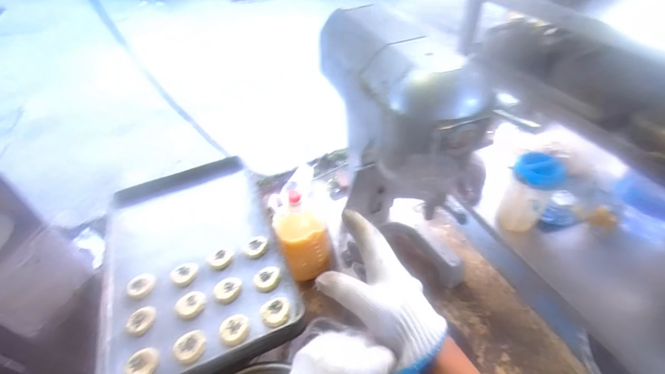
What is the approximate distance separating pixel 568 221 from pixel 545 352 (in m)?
0.40

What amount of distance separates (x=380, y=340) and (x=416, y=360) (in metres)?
0.04

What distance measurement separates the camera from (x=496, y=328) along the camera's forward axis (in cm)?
91.4

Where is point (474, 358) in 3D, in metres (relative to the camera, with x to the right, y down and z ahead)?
(0.387, 0.466, 0.902)

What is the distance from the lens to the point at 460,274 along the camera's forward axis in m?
0.98

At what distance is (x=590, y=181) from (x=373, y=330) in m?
1.04

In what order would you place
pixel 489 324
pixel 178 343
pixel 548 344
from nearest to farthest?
pixel 178 343 < pixel 548 344 < pixel 489 324

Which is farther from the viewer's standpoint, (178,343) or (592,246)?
(592,246)

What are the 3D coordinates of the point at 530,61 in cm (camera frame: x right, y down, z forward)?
(47.3, -30.0, 79.4)

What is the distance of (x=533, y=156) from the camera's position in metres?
0.89

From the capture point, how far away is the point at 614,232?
87.9cm

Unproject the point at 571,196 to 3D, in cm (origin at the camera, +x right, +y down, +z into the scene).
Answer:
(75.7, 3.0, 105.0)

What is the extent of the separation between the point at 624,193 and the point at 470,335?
58.5 centimetres

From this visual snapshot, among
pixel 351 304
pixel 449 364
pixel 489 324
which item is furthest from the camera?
pixel 489 324

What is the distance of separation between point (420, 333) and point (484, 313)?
2.406 feet

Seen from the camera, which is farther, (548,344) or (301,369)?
(548,344)

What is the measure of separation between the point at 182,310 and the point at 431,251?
0.72 m

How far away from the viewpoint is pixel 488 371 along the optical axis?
870mm

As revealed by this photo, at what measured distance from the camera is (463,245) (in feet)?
3.79

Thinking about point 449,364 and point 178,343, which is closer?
point 449,364

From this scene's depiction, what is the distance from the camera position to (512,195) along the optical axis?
3.022 feet

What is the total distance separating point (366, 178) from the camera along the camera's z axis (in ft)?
3.33

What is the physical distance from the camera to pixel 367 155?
99.3cm
